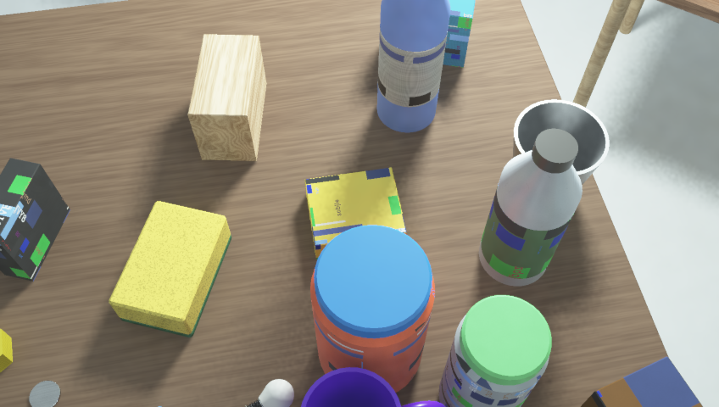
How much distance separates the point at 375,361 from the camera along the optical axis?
0.499 metres

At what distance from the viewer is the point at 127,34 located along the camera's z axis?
31.11 inches

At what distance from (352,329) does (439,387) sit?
14.5cm

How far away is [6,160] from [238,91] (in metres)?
0.245

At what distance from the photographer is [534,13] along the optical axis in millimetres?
1752

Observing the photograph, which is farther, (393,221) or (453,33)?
(453,33)

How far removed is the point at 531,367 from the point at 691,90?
1382 millimetres

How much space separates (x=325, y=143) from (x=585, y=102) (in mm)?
866

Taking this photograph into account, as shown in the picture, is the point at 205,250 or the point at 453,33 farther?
the point at 453,33

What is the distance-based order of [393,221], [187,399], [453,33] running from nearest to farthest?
[187,399] → [393,221] → [453,33]

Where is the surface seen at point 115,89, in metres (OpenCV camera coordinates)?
(-0.253, -0.118, 0.749)

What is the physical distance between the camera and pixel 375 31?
793mm

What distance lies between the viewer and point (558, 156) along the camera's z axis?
1.650ft

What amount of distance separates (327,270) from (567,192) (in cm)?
18.7

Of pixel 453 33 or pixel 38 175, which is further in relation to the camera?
pixel 453 33

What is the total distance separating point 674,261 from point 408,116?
0.920 m

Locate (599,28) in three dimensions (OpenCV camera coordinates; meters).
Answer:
(0.573, -0.419, 1.726)

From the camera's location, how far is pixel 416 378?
1.934 ft

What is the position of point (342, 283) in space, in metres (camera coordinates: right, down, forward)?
(-0.011, 0.053, 0.478)

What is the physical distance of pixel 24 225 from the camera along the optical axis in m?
0.602

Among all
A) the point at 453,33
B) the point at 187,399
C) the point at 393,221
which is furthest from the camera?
the point at 453,33

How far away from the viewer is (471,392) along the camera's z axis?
488mm

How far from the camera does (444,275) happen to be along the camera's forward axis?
639 millimetres
